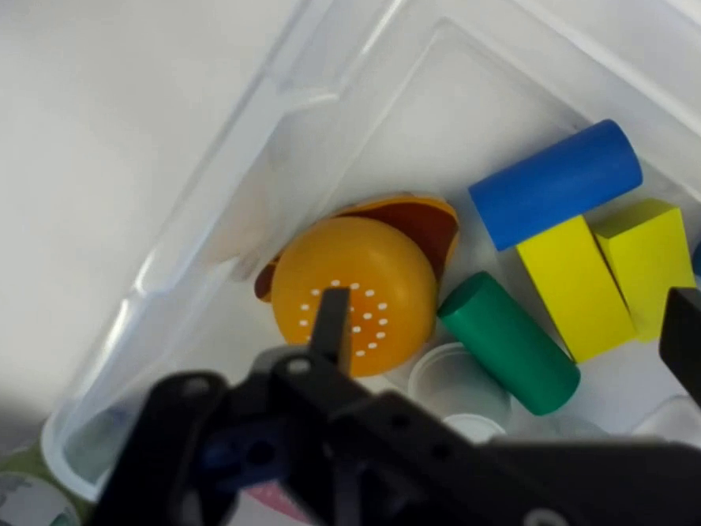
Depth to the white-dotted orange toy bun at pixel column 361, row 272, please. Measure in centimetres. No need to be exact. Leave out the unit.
23

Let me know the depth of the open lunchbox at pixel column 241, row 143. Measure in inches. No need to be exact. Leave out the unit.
5

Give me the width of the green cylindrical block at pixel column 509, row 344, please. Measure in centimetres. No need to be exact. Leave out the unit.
3

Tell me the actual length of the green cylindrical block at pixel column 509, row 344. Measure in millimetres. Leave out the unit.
65

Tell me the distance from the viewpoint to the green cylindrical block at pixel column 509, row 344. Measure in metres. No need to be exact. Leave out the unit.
0.24

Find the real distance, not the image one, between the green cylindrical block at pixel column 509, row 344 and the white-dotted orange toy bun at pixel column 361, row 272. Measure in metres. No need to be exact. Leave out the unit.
0.07

